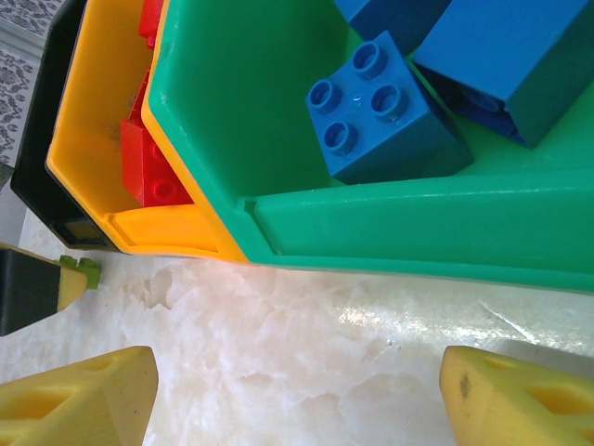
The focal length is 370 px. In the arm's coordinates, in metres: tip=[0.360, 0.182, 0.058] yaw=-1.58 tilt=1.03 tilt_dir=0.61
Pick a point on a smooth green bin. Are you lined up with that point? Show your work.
Smooth green bin: pixel (241, 93)
Spot straight below the gripper: (389, 360)
Error right in the image ≈ -0.012 m
Error up in the image ≈ 0.082 m
Image right, in the arm's axes = (cos(yaw), sin(yaw)) = (cos(-1.58), sin(-1.58)) = (-0.009, -1.000)
Image up, in the arm's axes = (-sin(yaw), cos(yaw)) = (1.000, -0.009)
Move = error right · image right + error up · image up = -0.012 · (-0.009, -1.000) + 0.082 · (1.000, -0.009) = (0.082, 0.011) m
Target = tip + move = (0.360, 0.182) + (0.082, 0.011) = (0.442, 0.193) m
Distance to move = √(0.082² + 0.011²) = 0.083 m
Lined up (within 0.02 m)? 0.083 ≥ 0.02, so no
